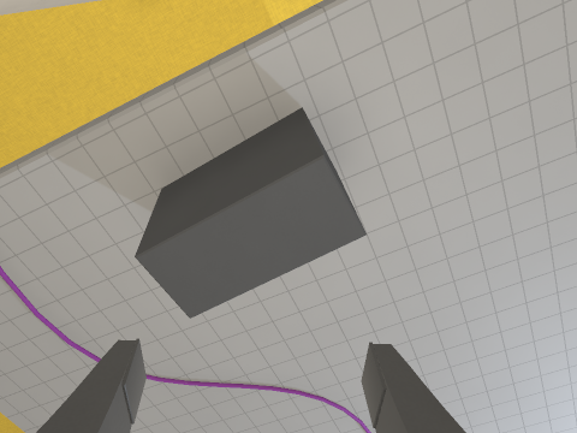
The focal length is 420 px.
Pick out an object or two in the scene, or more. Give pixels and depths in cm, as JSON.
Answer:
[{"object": "box", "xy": [248, 217], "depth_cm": 17.0}]

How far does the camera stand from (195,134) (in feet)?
0.727

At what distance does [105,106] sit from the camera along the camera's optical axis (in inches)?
39.37

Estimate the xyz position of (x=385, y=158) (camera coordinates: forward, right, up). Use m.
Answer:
(0.239, 0.053, 0.033)

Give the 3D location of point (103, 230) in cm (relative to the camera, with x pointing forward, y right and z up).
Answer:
(24.5, -11.2, -0.8)

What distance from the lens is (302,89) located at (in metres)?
0.216

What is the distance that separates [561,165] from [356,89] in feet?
0.422

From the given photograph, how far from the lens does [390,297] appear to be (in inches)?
11.44

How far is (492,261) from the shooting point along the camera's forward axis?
0.926 feet

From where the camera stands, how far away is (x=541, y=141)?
243mm

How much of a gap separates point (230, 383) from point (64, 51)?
3.043 ft

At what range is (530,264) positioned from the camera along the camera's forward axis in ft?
0.938

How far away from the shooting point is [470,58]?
0.217 m
